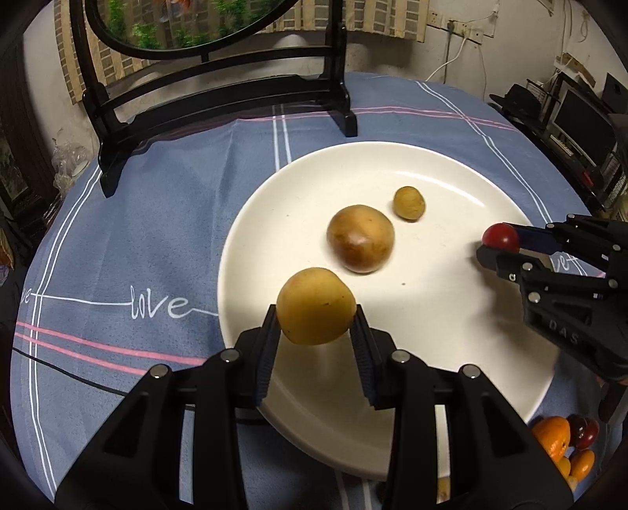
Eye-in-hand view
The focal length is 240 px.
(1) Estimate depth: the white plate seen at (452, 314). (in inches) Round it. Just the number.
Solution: 6
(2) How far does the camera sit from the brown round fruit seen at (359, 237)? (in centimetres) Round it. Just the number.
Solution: 14
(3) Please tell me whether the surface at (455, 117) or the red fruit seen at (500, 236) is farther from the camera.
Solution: surface at (455, 117)
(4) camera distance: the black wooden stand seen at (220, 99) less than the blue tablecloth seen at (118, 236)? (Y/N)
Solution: N
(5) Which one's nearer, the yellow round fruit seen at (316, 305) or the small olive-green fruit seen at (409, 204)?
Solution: yellow round fruit
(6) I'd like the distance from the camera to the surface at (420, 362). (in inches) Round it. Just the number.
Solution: 3
